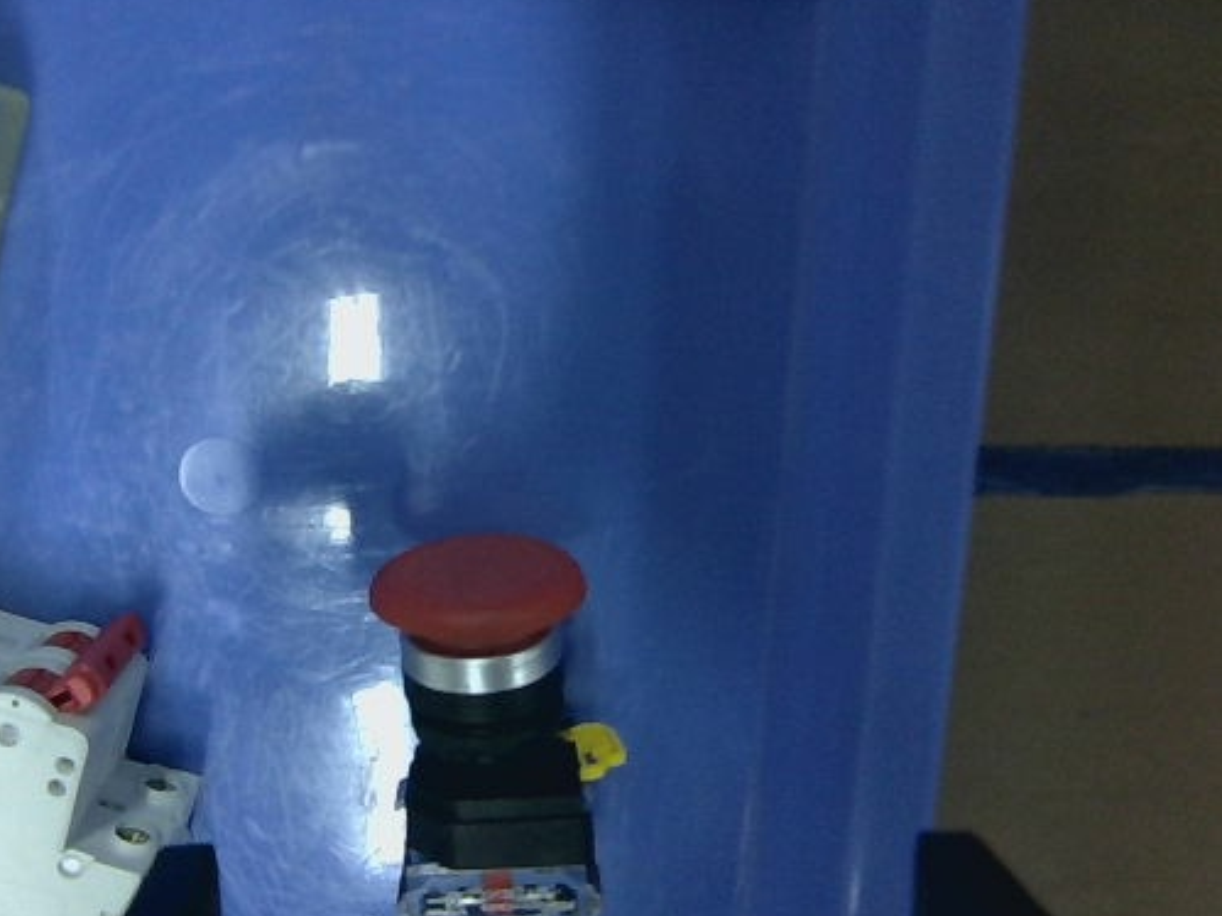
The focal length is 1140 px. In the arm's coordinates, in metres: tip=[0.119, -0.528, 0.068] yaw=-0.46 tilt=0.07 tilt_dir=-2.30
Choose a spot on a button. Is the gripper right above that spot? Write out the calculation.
Button: pixel (483, 748)
Going straight down, the gripper lands at: (545, 735)
Offset right in the image ≈ -0.011 m
Offset up in the image ≈ -0.001 m
Image right, in the arm's axes = (cos(yaw), sin(yaw)) = (cos(-0.46), sin(-0.46)) = (0.896, -0.444)
Image up, in the arm's axes = (-sin(yaw), cos(yaw)) = (0.444, 0.896)
Move = offset right × image right + offset up × image up = -0.011 × (0.896, -0.444) + (-0.001) × (0.444, 0.896) = (-0.010, 0.004) m
Goal = tip + move = (0.119, -0.528) + (-0.010, 0.004) = (0.109, -0.524) m
Length of the move = √((-0.010)² + 0.004²) = 0.011 m
Lined up (within 0.02 m)? 0.011 < 0.02, so yes
